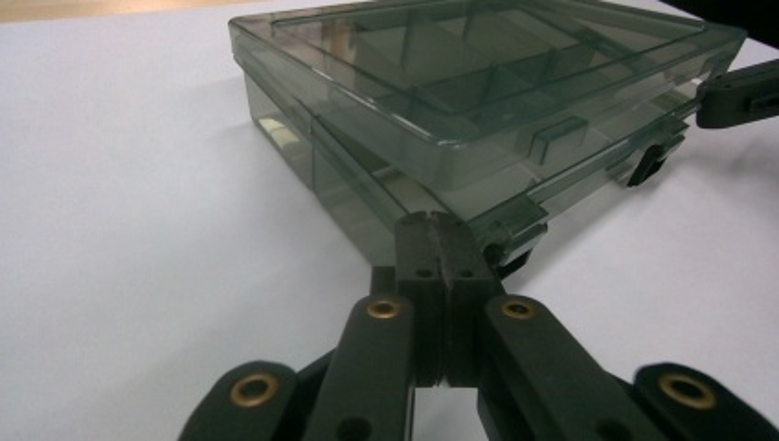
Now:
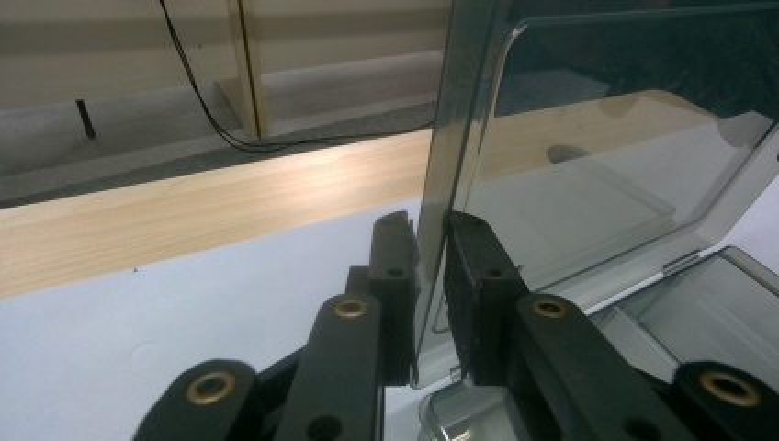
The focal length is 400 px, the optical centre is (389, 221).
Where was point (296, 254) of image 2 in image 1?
[148, 26]
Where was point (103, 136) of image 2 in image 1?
out of view
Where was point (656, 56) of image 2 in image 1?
out of view
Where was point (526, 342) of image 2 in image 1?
on the gripper
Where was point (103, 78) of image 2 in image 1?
out of view
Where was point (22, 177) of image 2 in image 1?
out of view
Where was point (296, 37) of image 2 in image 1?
out of view
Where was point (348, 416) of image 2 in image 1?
on the gripper
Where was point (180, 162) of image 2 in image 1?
hidden
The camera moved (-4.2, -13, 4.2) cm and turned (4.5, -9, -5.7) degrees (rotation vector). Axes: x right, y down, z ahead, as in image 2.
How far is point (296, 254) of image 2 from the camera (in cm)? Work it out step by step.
Match in image 1: (148, 26)
Lens distortion: small
With the camera's turn undone = (148, 26) rotated by (-4.5, 9, 5.7) degrees = (250, 58)
Parallax in y = 58 - 254 = -196 px
Pixels from centre = 58 - 221 = -163 px
Depth = (focal length · move down - pixels from centre · move ahead) / parallax = (400 · (-13) - (-163) · 4.2) / (-196) = (-5200 - (-684.6)) / (-196) = -4515.4 / (-196) = 23.0 cm
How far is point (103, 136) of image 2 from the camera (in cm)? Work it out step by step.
Match in image 1: out of view, so can't triangulate
Depth ≈ 139.2 cm
